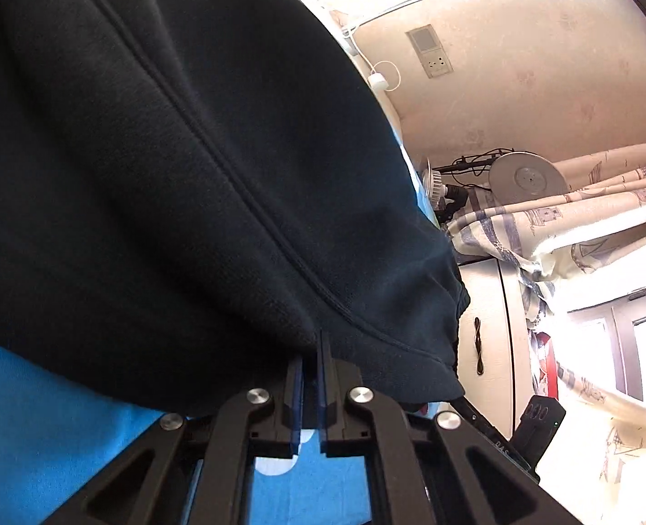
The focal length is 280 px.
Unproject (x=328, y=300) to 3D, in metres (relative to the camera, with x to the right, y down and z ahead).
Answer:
(0.003, 0.020, 0.151)

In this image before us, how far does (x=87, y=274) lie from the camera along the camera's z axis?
0.064m

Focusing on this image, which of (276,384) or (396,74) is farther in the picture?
(396,74)

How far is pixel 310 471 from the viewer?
13.9cm

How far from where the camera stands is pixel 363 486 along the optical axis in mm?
179

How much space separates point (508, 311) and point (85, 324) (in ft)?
2.144

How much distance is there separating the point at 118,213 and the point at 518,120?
1125mm

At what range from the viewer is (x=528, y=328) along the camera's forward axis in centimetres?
56.0

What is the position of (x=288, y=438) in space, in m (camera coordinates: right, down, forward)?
(-0.009, 0.046, 0.063)

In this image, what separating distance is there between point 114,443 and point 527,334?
0.631m

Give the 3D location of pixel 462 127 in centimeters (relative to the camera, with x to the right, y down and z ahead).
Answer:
(49.6, -48.1, 82.5)

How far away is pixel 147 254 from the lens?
0.263 feet

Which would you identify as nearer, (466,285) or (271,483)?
(271,483)

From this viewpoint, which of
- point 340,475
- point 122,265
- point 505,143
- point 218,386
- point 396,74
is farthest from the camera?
point 505,143

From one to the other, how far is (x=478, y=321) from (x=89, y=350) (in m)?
0.632

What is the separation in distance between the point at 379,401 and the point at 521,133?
112.2 centimetres

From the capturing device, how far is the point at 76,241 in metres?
0.061

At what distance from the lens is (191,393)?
0.297 ft

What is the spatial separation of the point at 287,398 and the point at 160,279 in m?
0.058

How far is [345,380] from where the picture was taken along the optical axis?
8.6cm

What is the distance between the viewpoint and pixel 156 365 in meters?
0.081

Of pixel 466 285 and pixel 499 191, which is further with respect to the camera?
pixel 499 191

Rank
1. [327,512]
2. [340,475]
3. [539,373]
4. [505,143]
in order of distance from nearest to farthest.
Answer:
[327,512] < [340,475] < [539,373] < [505,143]
